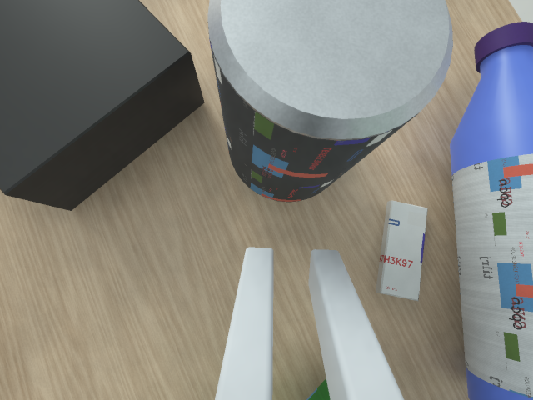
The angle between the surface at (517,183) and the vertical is 44 degrees.
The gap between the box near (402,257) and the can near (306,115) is 3.7 centimetres.
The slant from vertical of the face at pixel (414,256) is 90 degrees.
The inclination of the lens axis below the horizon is 79 degrees.
